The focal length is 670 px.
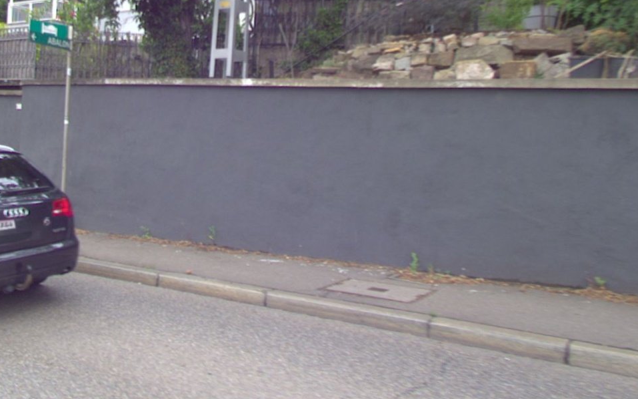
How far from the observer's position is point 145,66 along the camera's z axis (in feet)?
39.5

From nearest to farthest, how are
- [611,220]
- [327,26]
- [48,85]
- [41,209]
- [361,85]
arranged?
[41,209]
[611,220]
[361,85]
[48,85]
[327,26]

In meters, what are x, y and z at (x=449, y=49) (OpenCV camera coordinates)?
(1.35, -1.56, 7.36)

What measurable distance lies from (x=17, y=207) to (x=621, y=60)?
5.13 m

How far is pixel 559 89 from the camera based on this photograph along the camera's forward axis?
6.15 m

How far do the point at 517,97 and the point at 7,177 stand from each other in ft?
15.0

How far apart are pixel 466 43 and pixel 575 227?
2297mm

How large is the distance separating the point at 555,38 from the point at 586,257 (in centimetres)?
216

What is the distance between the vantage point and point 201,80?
7910mm

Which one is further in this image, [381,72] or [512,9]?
[512,9]

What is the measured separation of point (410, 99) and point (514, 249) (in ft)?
5.37

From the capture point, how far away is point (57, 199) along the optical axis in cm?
493

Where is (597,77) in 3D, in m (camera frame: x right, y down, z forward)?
(2.22, -0.99, 5.93)

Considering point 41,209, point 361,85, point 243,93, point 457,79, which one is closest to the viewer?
point 41,209

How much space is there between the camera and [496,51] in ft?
23.3

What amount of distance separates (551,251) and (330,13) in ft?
20.3

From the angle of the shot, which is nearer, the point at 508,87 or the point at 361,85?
the point at 508,87

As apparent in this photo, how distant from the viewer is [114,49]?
39.1 feet

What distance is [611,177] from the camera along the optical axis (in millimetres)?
6013

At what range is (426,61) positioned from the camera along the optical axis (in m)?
7.44

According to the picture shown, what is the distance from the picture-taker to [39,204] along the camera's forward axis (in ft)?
18.3

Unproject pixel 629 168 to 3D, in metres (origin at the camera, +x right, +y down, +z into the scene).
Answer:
(2.43, -0.27, 5.95)

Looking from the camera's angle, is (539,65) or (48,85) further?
(48,85)
